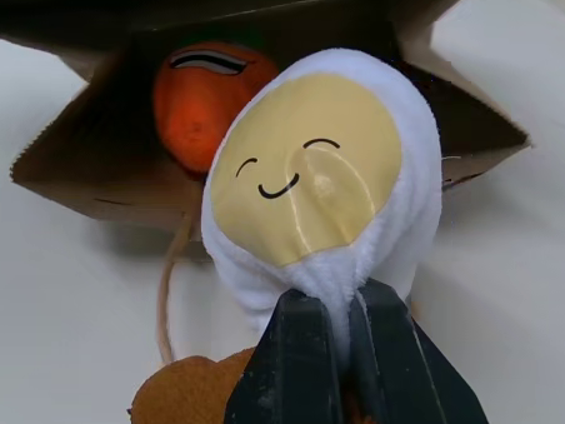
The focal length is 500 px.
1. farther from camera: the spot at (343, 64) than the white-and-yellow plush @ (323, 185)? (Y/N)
Y
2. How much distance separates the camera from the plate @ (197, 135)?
not in view
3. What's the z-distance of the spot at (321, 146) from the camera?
~10.2 centimetres
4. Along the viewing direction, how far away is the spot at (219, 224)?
~11.9 centimetres
